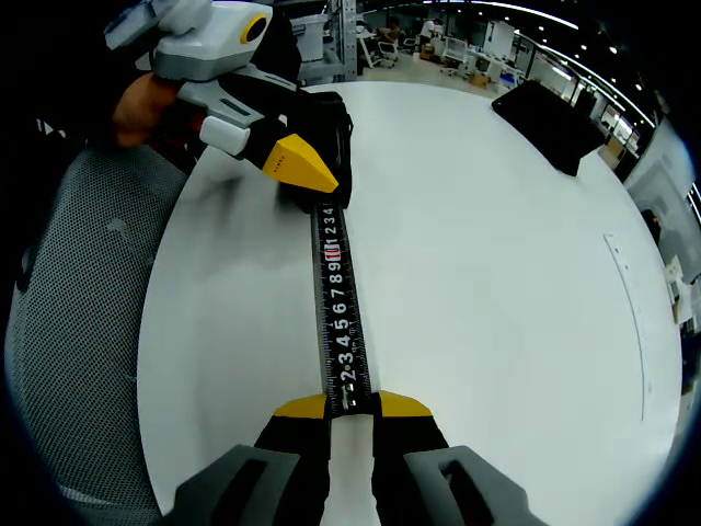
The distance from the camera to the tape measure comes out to 11.6 cm.
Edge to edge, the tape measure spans 2.3 cm.
